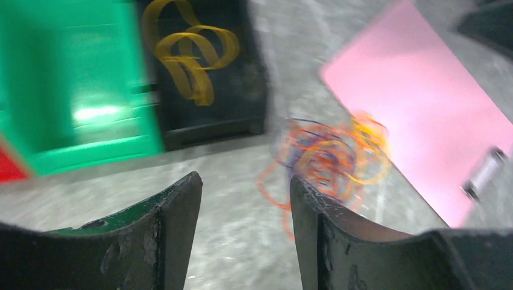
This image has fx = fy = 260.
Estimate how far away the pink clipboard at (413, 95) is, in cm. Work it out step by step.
Physical size: about 27.4 cm
Endpoints: (360, 34), (474, 166)
Size in pixels = sqrt((474 - 360)^2 + (166 - 34)^2) = 174 px
Distance = focal length * physical size / size in pixels = 260 * 27.4 / 174 = 40.9 cm
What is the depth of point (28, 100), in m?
0.249
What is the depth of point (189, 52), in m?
0.330
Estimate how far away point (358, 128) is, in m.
0.371
